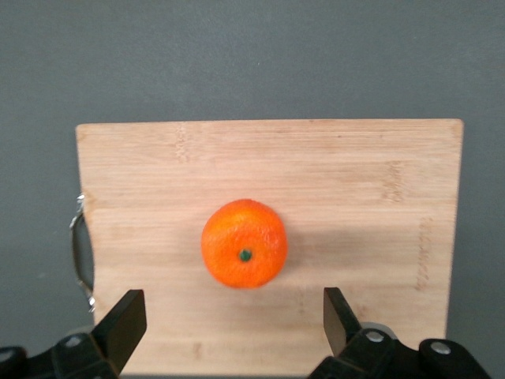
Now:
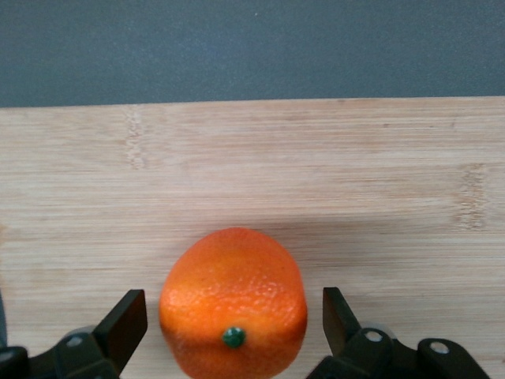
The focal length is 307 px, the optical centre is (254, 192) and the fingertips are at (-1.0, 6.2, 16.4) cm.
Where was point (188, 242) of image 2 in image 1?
[213, 209]
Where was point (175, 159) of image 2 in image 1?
[207, 156]
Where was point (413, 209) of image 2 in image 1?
[357, 189]
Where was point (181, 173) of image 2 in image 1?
[210, 165]
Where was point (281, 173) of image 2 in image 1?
[273, 166]
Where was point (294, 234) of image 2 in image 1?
[282, 204]
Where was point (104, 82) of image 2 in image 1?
[160, 106]
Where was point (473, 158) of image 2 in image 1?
[394, 157]
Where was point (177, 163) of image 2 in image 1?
[208, 159]
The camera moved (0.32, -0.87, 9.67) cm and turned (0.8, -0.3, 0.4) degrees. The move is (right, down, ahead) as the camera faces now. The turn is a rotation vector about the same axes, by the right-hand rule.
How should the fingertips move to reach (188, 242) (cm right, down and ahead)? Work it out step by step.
Match in image 1: (213, 209)
Lens distortion: small
With the camera's turn undone = (213, 209) rotated by (-0.8, 0.3, -0.4) degrees = (215, 214)
Parallax in y = 214 - 242 = -28 px
Pixels from centre = 214 - 192 = 22 px
Depth = (focal length * move down - pixels from centre * move ahead) / parallax = (307 * (-0.87) - 22 * 9.67) / (-28) = (-267.09 - 212.74) / (-28) = -479.83 / (-28) = 17.1 cm
Right of the camera = (x - centre x) * depth / focal length = (188 - 254) * 17.1 / 307 = -3.7 cm
Down from the camera = (y - centre y) * depth / focal length = (242 - 192) * 17.1 / 307 = 2.8 cm
From the fingertips = (right, down, depth) - fingertips = (-3.7, 2.8, 17.1) - (-1.0, 6.2, 16.4) = (-2.7, -3.4, 0.7) cm
Between the fingers? no
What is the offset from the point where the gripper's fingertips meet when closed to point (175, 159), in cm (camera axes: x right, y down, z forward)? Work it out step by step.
Match in image 1: (207, 156)
Lens distortion: small
With the camera's turn undone = (207, 156) rotated by (-0.8, 0.3, -0.4) degrees = (208, 161)
Parallax in x = 208 - 175 = 33 px
Pixels from centre = 208 - 254 = -46 px
Depth = (focal length * move right - pixels from centre * move ahead) / parallax = (307 * 0.32 - (-46) * 9.67) / 33 = (98.24 - (-444.82)) / 33 = 543.06 / 33 = 16.5 cm
Right of the camera = (x - centre x) * depth / focal length = (175 - 254) * 16.5 / 307 = -4.2 cm
Down from the camera = (y - centre y) * depth / focal length = (159 - 192) * 16.5 / 307 = -1.8 cm
From the fingertips = (right, down, depth) - fingertips = (-4.2, -1.8, 16.5) - (-1.0, 6.2, 16.4) = (-3.2, -8.0, 0.1) cm
Between the fingers? no
